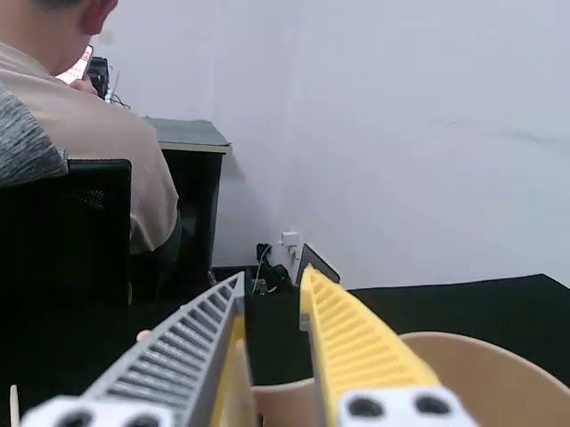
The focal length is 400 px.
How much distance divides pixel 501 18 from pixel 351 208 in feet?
1.975

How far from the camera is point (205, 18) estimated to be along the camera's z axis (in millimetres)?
1468

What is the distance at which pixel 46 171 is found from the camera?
0.394 meters

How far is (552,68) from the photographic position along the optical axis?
2.232ft

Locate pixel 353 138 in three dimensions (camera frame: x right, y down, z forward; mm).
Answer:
(224, -202, 1166)

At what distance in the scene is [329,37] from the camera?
4.173 feet

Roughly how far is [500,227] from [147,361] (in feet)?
2.709

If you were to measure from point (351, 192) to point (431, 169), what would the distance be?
30.9 cm

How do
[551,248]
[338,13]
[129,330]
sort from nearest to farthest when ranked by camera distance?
[129,330] < [551,248] < [338,13]

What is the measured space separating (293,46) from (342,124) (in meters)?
0.472

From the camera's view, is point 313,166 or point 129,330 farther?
point 313,166

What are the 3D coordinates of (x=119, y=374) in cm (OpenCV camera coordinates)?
(-3.1, 3.4, 8.2)

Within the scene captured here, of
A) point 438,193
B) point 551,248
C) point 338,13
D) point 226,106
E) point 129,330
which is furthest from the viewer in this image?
point 226,106

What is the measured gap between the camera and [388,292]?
479 millimetres

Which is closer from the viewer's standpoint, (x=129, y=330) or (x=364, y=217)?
(x=129, y=330)

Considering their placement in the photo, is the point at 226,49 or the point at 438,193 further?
the point at 226,49

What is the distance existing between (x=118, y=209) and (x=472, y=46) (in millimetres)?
738

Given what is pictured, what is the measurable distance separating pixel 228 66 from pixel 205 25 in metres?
0.160

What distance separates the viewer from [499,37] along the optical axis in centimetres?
75.9

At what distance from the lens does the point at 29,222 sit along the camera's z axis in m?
0.424

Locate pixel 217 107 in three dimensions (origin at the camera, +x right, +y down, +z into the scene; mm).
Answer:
(-223, -393, 1571)

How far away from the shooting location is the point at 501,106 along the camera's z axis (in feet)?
2.499

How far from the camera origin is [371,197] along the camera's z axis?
111.0 cm
